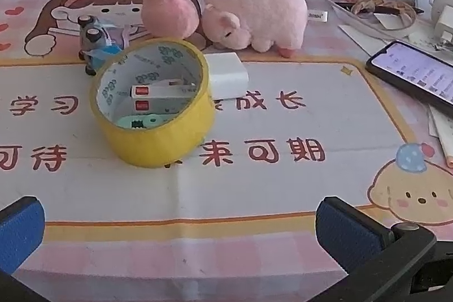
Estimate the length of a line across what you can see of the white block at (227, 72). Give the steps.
True size ≈ 4.3 cm
Endpoints: (224, 52), (232, 99)
Size in pixels = √((232 - 224)² + (99 - 52)²) = 48 px
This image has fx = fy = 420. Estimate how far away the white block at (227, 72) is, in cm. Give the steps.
Distance = focal length × true size / size in pixels = 420 × 4.3 / 48 = 37.6 cm
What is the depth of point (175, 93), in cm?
31.7
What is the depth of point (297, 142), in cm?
32.1
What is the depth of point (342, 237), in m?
0.11
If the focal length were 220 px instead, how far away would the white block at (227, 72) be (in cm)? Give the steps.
Distance = focal length × true size / size in pixels = 220 × 4.3 / 48 = 19.7 cm
